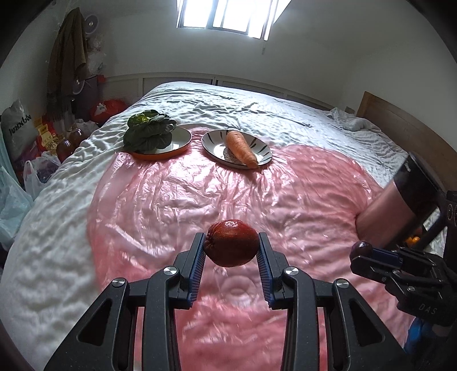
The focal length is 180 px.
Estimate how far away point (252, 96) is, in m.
1.08
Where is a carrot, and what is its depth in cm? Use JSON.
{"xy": [240, 148], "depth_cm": 40.5}
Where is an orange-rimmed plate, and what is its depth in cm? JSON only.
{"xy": [182, 138], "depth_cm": 43.5}
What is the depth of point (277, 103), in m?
1.10
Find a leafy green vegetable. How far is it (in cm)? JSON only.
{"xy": [150, 130], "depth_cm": 35.6}
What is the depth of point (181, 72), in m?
1.50
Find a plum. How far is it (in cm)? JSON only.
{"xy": [361, 247], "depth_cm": 12.8}
